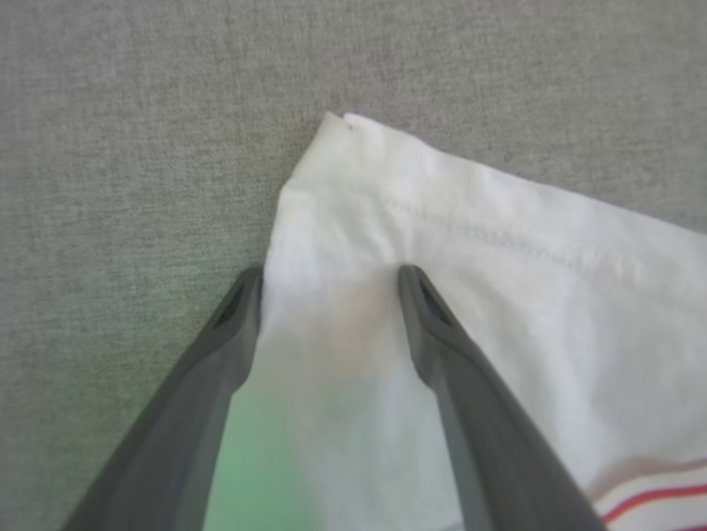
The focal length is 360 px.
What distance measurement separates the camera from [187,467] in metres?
0.06

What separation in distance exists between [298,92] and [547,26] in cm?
8.2

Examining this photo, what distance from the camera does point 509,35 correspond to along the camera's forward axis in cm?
11.2

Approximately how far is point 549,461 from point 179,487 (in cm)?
6.0

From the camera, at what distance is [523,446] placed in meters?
0.06

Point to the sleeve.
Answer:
[512, 279]

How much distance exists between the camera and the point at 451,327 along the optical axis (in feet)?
0.28

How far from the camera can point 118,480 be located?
0.167 feet

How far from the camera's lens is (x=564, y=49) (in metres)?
0.11

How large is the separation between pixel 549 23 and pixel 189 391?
145 mm

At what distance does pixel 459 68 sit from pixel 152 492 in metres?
0.13

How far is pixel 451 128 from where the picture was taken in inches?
4.49

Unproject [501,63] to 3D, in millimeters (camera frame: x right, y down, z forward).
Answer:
(46, -63, 113)

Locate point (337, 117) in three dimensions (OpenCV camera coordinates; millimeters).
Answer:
(-5, -45, 106)

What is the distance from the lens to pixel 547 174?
4.78 inches
